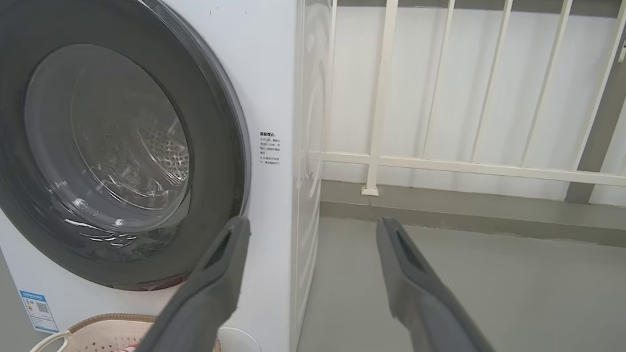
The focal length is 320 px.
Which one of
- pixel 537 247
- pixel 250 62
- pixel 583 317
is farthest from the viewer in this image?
pixel 537 247

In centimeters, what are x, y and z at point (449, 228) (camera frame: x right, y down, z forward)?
(55.1, 21.3, 130.3)

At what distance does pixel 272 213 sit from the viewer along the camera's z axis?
490mm

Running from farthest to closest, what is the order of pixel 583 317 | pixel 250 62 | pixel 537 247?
pixel 537 247, pixel 583 317, pixel 250 62

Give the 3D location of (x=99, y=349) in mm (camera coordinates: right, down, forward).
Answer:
(-409, 331, 569)

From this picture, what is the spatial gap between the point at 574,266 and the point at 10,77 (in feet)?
5.023

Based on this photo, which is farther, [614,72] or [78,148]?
[614,72]

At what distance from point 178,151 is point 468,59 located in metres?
1.245

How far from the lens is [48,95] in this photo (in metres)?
0.509

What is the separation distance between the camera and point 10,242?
58.9 centimetres

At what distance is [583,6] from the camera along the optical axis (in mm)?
1241

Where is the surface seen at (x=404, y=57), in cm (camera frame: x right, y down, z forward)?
(36.9, -48.1, 136.2)

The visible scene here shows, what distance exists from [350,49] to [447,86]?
42.7 centimetres

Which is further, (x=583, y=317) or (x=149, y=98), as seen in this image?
(x=583, y=317)

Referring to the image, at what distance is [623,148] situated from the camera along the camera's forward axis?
4.473ft

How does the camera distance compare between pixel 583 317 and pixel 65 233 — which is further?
pixel 583 317

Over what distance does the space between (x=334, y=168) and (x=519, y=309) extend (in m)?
0.907

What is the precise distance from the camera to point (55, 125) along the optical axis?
0.543 m

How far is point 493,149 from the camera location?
141.4 cm

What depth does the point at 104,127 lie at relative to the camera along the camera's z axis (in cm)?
54.1

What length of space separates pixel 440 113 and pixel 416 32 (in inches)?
13.24

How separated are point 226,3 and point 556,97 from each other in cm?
143.5

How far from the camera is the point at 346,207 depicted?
133.8 centimetres
